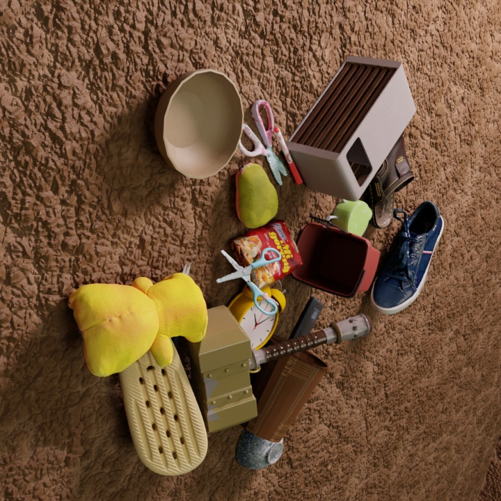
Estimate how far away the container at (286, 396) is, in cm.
121.5
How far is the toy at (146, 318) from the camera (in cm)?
89.1
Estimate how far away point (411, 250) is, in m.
1.41
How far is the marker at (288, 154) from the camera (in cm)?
110.5
